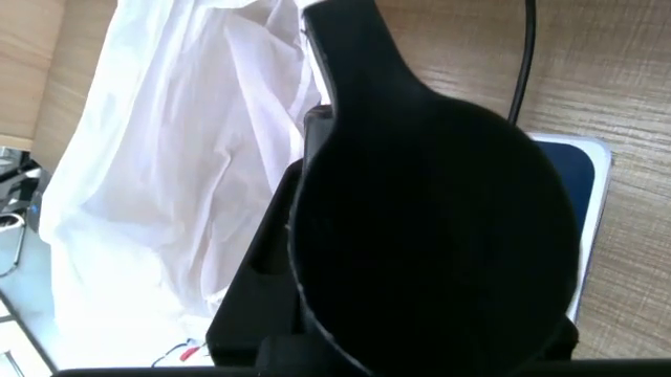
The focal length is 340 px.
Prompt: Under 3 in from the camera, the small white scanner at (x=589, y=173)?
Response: no

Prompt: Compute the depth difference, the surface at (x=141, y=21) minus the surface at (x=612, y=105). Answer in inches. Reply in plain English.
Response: Roughly 3.5 in farther from the camera.

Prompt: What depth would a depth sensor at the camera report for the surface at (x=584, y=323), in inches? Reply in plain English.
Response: Estimated at 6.5 in.

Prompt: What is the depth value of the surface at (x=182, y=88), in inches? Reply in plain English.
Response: Around 11.6 in.

